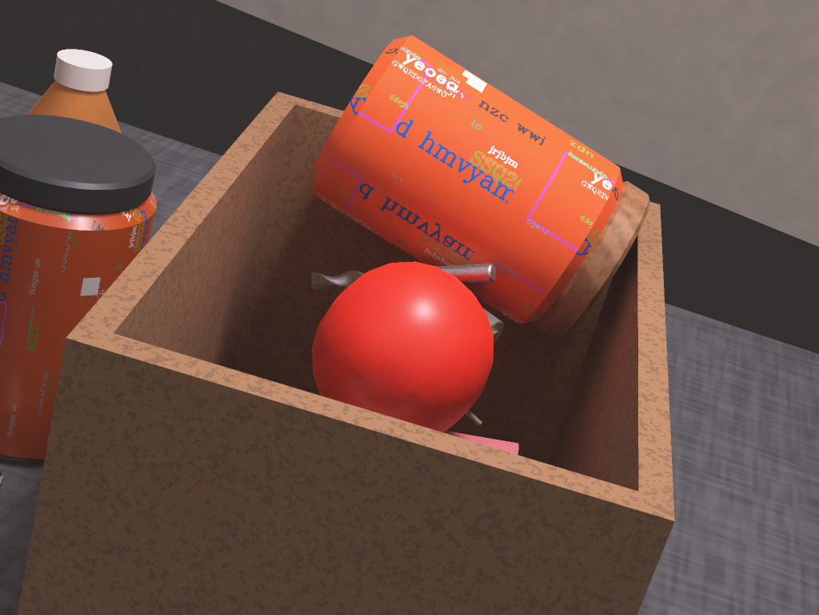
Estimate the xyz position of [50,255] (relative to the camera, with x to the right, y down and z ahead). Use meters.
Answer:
(-0.157, -0.023, 0.637)

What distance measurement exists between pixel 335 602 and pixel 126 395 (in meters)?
0.098

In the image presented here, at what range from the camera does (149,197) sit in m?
0.676

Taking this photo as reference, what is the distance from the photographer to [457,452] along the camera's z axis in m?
0.458

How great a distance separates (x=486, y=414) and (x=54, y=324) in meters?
0.239

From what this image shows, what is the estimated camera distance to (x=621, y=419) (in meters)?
0.552

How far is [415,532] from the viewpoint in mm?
470

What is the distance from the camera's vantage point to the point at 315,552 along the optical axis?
18.84 inches

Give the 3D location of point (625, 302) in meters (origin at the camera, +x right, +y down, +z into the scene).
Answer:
(0.096, -0.002, 0.648)

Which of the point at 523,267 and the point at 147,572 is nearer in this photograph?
the point at 147,572

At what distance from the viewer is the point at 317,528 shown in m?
0.475

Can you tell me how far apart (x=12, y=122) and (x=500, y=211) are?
230 mm

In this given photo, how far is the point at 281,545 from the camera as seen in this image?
1.573ft

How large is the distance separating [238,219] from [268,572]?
214mm

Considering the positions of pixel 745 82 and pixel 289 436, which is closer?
pixel 289 436

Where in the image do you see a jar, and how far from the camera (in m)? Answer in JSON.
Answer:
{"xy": [479, 186], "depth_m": 0.634}

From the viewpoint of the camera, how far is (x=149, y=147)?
42.72 inches

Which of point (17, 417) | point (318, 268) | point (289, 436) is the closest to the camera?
point (289, 436)
